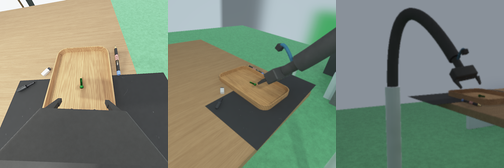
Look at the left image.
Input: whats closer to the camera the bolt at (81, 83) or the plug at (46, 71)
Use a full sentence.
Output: Of the bolt at (81, 83) and the plug at (46, 71), the shallower in depth is the bolt.
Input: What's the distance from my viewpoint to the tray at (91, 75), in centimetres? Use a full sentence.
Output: Looking through the camera, the tray at (91, 75) is about 22.0 centimetres away.
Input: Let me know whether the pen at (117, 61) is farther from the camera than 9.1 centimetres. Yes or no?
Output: yes
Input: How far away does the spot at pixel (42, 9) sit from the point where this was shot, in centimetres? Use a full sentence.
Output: The spot at pixel (42, 9) is at a depth of 50.3 centimetres.
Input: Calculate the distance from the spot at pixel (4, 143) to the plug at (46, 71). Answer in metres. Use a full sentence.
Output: The vector from the spot at pixel (4, 143) to the plug at (46, 71) has a length of 0.235 metres.
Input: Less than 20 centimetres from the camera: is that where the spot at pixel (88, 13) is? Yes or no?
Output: no
